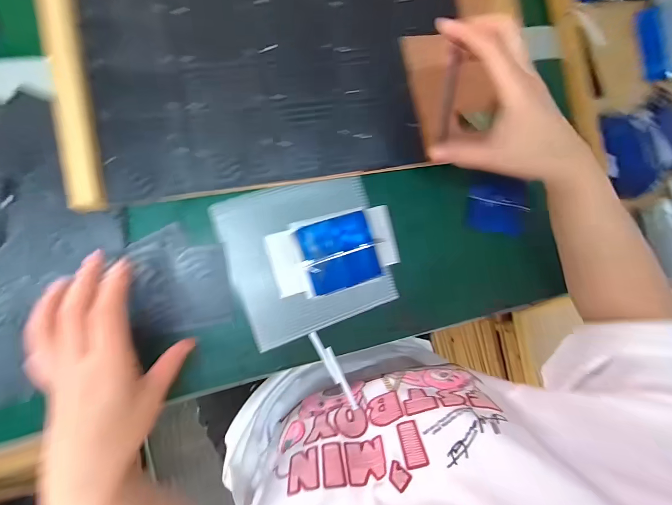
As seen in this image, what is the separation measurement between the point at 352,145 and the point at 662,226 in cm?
41.3

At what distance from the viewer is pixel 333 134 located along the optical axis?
0.332 metres

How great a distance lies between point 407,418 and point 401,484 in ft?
0.163

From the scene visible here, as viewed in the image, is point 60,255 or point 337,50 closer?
point 60,255

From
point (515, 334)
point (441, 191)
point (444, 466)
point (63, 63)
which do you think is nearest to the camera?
point (444, 466)

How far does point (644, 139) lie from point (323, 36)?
40.5 centimetres

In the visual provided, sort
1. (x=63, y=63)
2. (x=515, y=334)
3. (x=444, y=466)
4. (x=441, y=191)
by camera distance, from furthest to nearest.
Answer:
1. (x=515, y=334)
2. (x=441, y=191)
3. (x=63, y=63)
4. (x=444, y=466)

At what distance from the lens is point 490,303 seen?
1.270 feet

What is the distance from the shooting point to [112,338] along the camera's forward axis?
236 mm

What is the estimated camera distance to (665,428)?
0.218 meters

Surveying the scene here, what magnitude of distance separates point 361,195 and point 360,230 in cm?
4.0

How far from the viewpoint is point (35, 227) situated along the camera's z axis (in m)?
0.281

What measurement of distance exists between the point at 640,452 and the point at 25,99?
1.876 feet

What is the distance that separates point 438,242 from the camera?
39.8cm

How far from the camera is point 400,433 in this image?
275 mm

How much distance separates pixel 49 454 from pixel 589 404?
41.7cm

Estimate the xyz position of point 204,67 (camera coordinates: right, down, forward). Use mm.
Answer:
(-130, -183, 309)

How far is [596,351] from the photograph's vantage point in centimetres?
30.4

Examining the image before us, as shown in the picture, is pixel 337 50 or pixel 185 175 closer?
pixel 185 175

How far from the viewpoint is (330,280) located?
0.324 meters

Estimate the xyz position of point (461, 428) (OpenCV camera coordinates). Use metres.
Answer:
(0.104, 0.146, 0.259)

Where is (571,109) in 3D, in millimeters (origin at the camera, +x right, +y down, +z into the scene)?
(300, -181, 398)

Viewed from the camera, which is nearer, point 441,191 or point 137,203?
point 137,203
